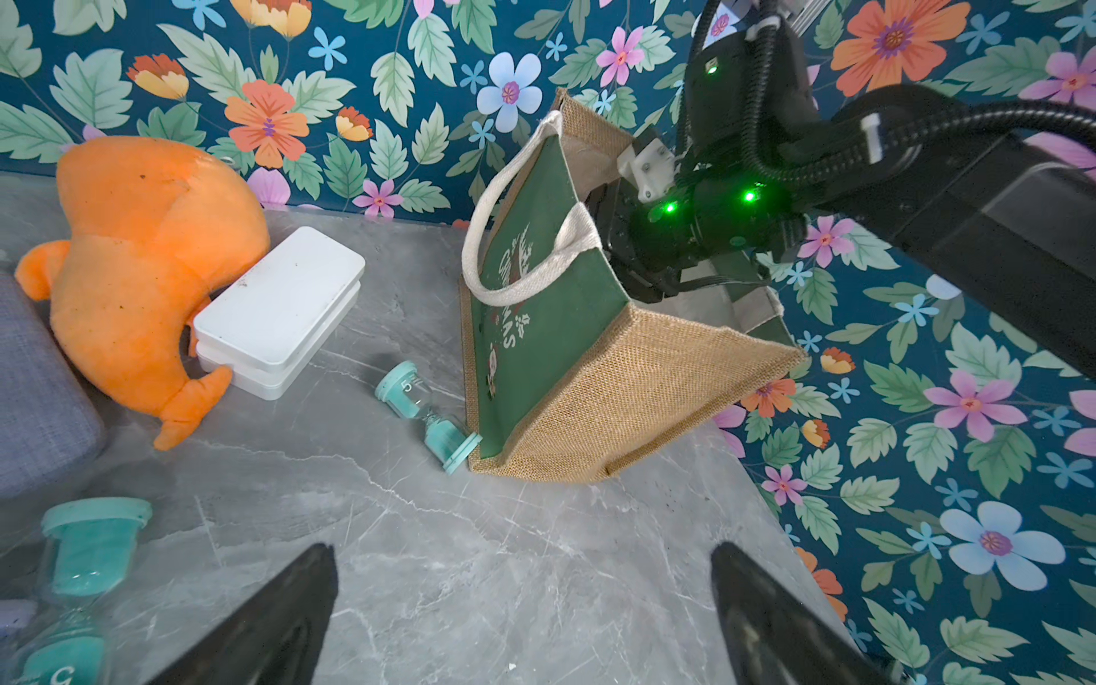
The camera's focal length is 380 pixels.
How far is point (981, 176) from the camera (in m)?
0.165
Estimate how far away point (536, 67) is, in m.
0.446
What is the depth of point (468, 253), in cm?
34.9
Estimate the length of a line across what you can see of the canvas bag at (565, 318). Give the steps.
Physical size: about 28.1 cm
Edge pixels: (472, 216), (674, 439)
Apparent size = sqrt((674 - 472)^2 + (439 - 216)^2) = 301 px
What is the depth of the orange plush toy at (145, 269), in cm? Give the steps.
Physical size: about 17.7 cm
Edge pixels: (98, 389), (193, 147)
Apparent size = sqrt((193 - 98)^2 + (389 - 147)^2) = 260 px
Distance from the camera = focal length * physical size / apparent size = 380 * 17.7 / 260 = 25.9 cm
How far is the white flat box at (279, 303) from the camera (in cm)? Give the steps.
Physical size: about 13.6 cm
Edge pixels: (230, 366), (332, 239)
Apparent size = sqrt((332 - 230)^2 + (366 - 239)^2) = 163 px
Distance from the camera = focal length * physical size / apparent size = 380 * 13.6 / 163 = 31.7 cm
